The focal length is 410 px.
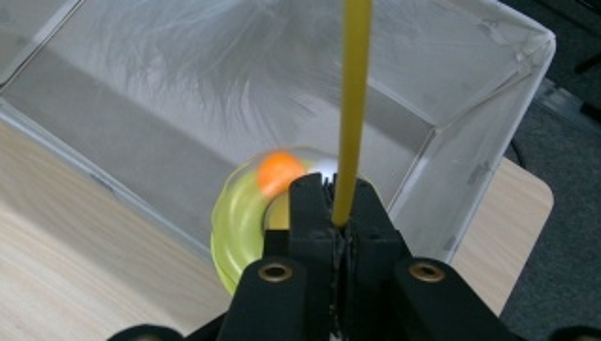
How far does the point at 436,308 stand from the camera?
0.209ft

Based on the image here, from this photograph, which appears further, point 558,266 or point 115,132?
point 558,266

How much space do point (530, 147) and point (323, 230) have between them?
128.9 cm

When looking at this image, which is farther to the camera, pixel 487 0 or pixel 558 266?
pixel 558 266

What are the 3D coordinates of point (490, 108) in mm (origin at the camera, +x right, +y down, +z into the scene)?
(165, -54, 360)

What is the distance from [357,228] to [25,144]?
0.492 meters

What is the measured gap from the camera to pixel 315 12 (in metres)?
0.488

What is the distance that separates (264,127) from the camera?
0.475 m

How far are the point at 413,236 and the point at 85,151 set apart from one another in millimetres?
358

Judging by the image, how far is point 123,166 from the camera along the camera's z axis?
1.472ft

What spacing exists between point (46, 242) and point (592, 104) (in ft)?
4.704

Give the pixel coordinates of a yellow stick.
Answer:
(355, 78)

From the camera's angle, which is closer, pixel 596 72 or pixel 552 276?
pixel 552 276

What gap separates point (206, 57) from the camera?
19.26 inches

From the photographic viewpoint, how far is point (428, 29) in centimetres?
38.2

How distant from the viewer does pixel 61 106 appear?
0.460 m

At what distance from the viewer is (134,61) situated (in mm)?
480

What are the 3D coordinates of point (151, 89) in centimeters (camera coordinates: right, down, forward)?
(-17.3, -9.4, 47.4)
